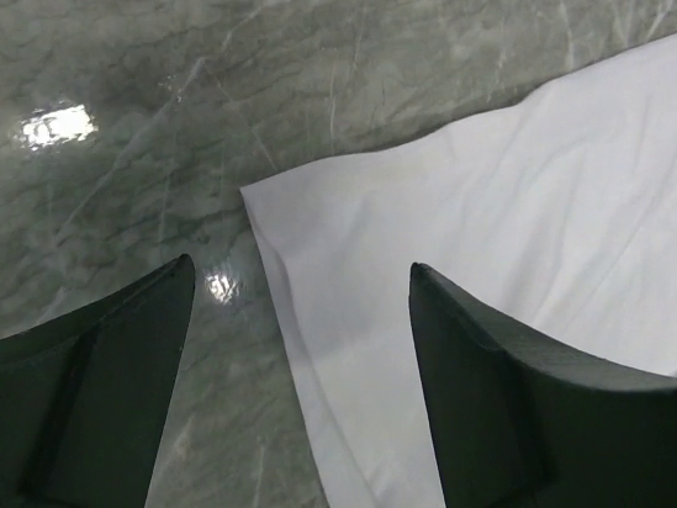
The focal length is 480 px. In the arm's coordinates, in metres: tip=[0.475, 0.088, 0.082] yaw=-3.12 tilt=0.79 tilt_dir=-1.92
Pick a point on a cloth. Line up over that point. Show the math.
Cloth: at (562, 205)
Going straight down, the gripper lands at: (254, 233)
Error right in the image ≈ 0.178 m
Error up in the image ≈ 0.006 m
Image right, in the arm's axes = (cos(yaw), sin(yaw)) = (cos(-3.12), sin(-3.12)) = (-1.000, -0.022)
Image up, in the arm's axes = (-sin(yaw), cos(yaw)) = (0.022, -1.000)
Move = error right × image right + error up × image up = 0.178 × (-1.000, -0.022) + 0.006 × (0.022, -1.000) = (-0.178, -0.010) m
Target = tip + move = (0.475, 0.088) + (-0.178, -0.010) = (0.297, 0.078) m
Length of the move = √((-0.178)² + (-0.010)²) = 0.178 m
Lined up to begin with (within 0.02 m)? 0.178 ≥ 0.02, so no
